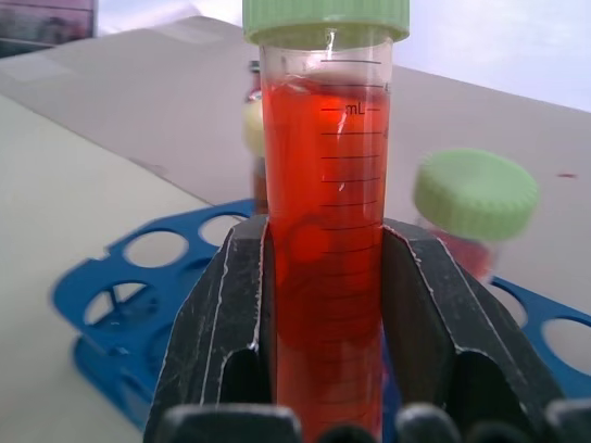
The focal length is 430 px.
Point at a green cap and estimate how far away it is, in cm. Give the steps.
Location: (475, 193)
Edge pixels: (417, 175), (531, 213)
Size in the image = sqrt((531 - 417)^2 + (213 - 175)^2) = 120 px
Actual size: about 3.5 cm
Depth = focal length * actual size / size in the image = 430 * 3.5 / 120 = 12.5 cm
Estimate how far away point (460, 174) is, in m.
0.13
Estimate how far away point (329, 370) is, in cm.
9.0
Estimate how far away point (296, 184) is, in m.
0.08
